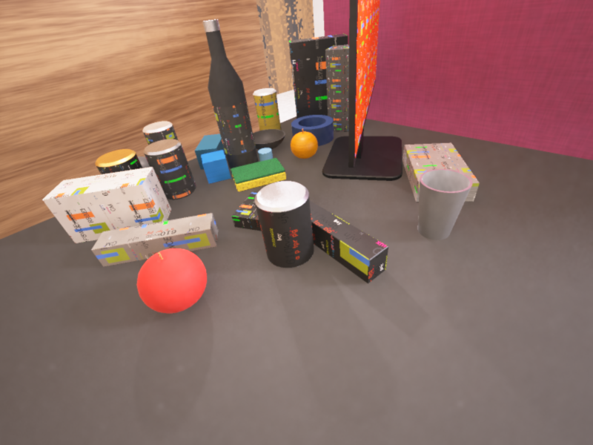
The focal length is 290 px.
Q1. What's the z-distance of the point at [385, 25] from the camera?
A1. ~81.7 cm

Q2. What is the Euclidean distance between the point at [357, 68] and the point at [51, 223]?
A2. ~66.3 cm

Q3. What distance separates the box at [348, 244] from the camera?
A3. ~39.1 cm

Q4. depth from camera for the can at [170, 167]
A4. ~58.2 cm

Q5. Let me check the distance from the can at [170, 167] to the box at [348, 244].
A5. ~40.0 cm

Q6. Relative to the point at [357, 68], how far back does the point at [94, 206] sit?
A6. ~13.1 cm

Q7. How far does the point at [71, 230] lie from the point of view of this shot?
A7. ~51.9 cm

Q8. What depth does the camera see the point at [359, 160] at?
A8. ~66.1 cm

